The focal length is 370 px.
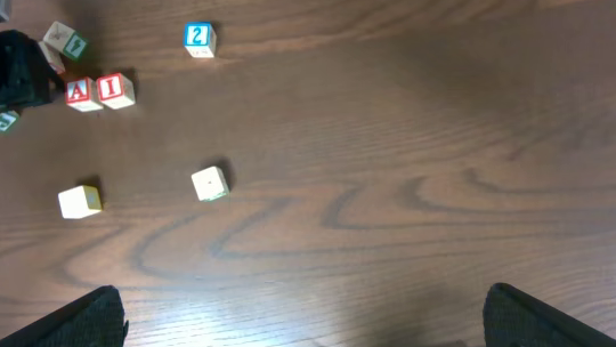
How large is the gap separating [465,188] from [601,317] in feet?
0.655

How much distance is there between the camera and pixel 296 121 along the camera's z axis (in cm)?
45.0

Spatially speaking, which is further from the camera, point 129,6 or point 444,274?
point 129,6

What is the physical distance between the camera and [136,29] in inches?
18.65

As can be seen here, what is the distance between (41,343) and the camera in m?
0.066

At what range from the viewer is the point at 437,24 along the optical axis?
46.2cm

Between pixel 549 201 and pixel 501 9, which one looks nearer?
pixel 549 201

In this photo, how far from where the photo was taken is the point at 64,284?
430 millimetres

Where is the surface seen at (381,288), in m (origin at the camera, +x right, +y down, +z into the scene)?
(0.083, 0.130, 0.421)

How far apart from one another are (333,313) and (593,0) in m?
0.491

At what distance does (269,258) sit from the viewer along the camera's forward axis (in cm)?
42.9

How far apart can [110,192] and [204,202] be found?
11.9 centimetres

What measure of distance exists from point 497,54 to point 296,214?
311 mm

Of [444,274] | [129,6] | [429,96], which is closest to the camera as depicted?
[444,274]

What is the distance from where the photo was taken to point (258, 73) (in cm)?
46.0

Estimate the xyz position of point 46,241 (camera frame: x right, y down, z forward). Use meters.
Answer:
(-0.319, 0.083, 0.438)

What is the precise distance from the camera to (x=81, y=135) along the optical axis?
1.494ft

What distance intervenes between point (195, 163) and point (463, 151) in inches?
12.57

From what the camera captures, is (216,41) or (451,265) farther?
(216,41)

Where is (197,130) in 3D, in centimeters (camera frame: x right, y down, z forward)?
(-13.5, -5.2, 45.2)

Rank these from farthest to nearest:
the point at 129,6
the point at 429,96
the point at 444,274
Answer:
the point at 129,6 → the point at 429,96 → the point at 444,274

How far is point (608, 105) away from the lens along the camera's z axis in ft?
1.453

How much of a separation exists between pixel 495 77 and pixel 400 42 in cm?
12.0
